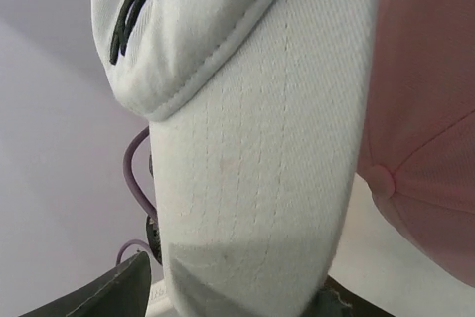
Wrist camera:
Input: Starting your eye at the white cap @ <243, 66> in the image and moving it to the pink cap @ <456, 165>, does your gaze move left or right?
A) right
B) left
Output: A) right
Input: Filling the blank in 'the white cap @ <243, 66> is to the ___ of the pink cap @ <456, 165>', which word makes it false, right or left?
A) right
B) left
Output: A) right
Input: Would `dist(the white cap @ <243, 66>) < dist(the pink cap @ <456, 165>)` evaluate to true, with dist measured from the camera?
A) yes
B) no
Output: A) yes
